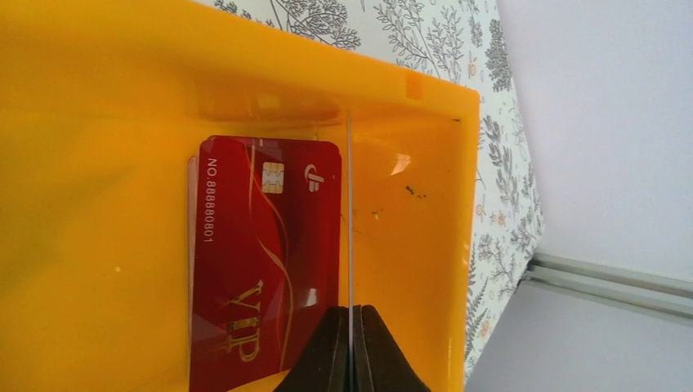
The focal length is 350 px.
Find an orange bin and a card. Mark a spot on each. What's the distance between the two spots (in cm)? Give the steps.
Orange bin: pixel (136, 77), depth ≈ 6.8 cm
Card: pixel (266, 277), depth ≈ 12.7 cm
Gap in the image plane ≈ 5.3 cm
Depth gap = 12.7 - 6.8 = 5.9 cm
Total distance = √(gap in the image plane² + depth gap²) = √(5.3² + 5.9²) = 7.9 cm
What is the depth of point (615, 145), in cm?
28.7
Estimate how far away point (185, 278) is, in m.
0.129
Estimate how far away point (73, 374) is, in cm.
10.8
